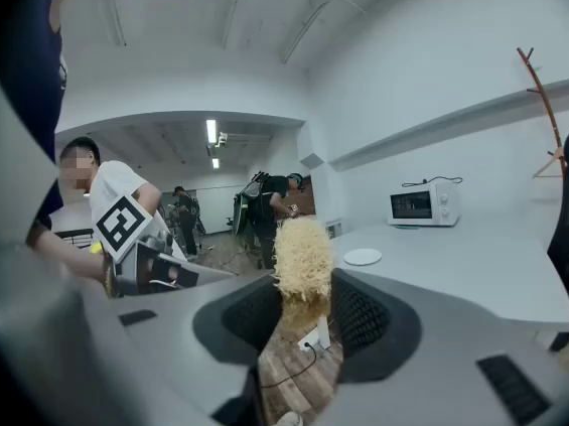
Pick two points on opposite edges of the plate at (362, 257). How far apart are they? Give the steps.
Real span ≈ 15.0 cm
Edges: (343, 256), (381, 256)
Span in the image = 381 − 343 = 38 px
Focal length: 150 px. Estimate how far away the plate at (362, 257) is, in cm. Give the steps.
Depth = focal length × real span / span in the image = 150 × 15.0 / 38 = 59.2 cm
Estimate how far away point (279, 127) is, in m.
3.496
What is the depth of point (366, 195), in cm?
170.3
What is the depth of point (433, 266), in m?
0.368
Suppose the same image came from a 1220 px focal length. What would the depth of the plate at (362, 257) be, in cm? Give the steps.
Depth = focal length × real span / span in the image = 1220 × 15.0 / 38 = 481.6 cm
